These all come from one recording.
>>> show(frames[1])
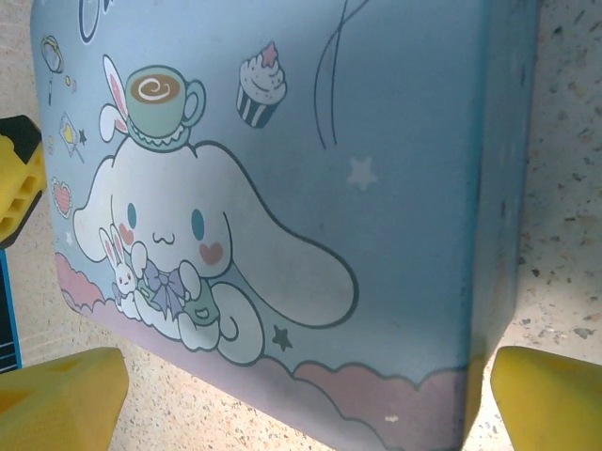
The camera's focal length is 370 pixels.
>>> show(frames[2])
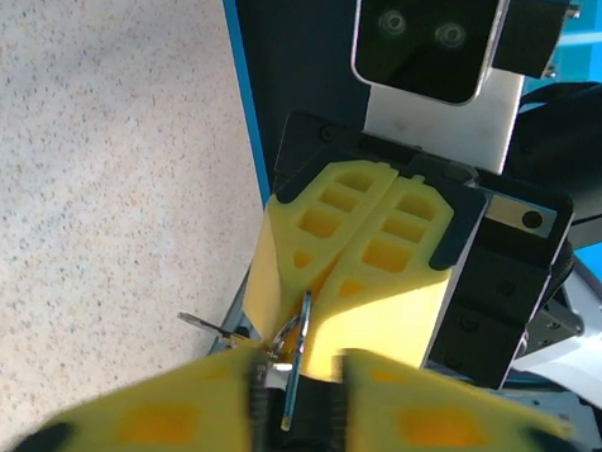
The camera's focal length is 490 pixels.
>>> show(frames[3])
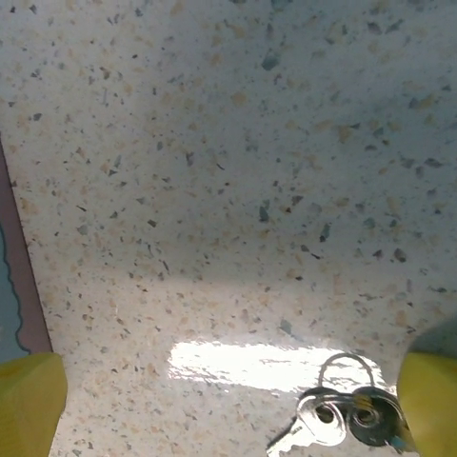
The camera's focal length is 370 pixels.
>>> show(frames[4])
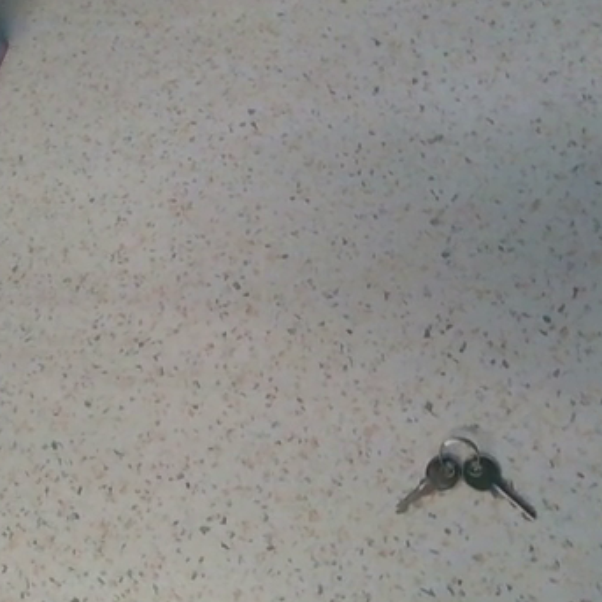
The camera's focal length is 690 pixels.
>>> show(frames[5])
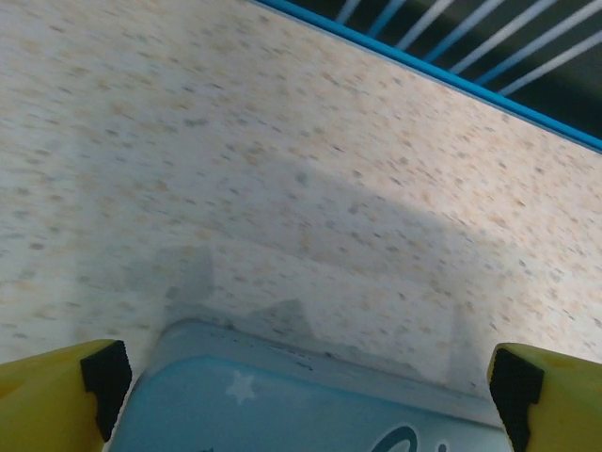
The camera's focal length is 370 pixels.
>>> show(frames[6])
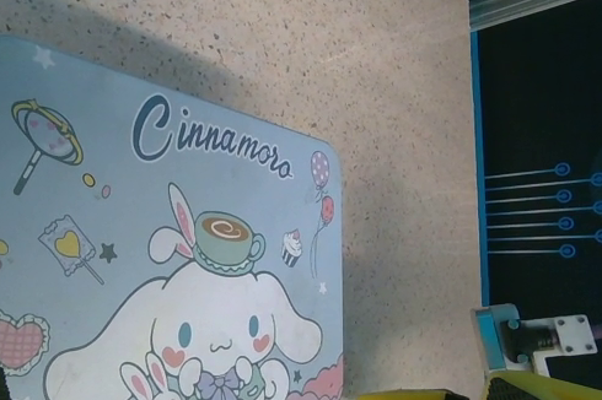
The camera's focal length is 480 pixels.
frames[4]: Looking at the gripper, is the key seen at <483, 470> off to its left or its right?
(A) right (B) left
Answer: (A) right
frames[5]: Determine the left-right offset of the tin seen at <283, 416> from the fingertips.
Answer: 0.6 cm left
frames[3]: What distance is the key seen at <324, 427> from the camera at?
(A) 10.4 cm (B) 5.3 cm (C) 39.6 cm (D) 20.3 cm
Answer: (A) 10.4 cm
